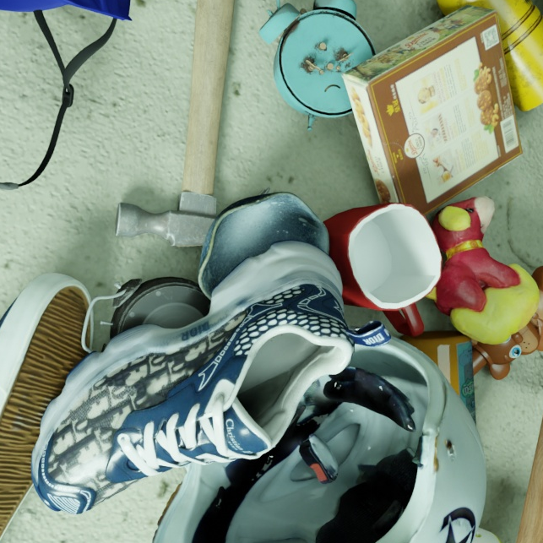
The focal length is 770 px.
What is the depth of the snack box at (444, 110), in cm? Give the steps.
Edge pixels: (414, 33), (460, 193)
Actual span parallel to the image plane ≈ 14.7 cm
Span in the image = √((460 − 414)² + (193 − 33)²) = 166 px
Depth = focal length × actual span / span in the image = 770 × 14.7 / 166 = 68.2 cm
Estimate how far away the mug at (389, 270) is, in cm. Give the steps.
Edge pixels: (400, 203), (400, 333)
Actual span parallel to the image plane ≈ 11.2 cm
Span in the image = 333 − 203 = 130 px
Depth = focal length × actual span / span in the image = 770 × 11.2 / 130 = 66.3 cm
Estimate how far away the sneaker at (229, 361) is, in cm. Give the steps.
Edge pixels: (34, 485), (343, 306)
Actual span parallel to the image plane ≈ 25.2 cm
Span in the image = √((343 − 34)² + (485 − 306)²) = 357 px
Depth = focal length × actual span / span in the image = 770 × 25.2 / 357 = 54.4 cm
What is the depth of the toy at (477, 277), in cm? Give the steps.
Edge pixels: (482, 196), (482, 343)
Actual span parallel to the image plane ≈ 13.3 cm
Span in the image = 343 − 196 = 147 px
Depth = focal length × actual span / span in the image = 770 × 13.3 / 147 = 69.7 cm
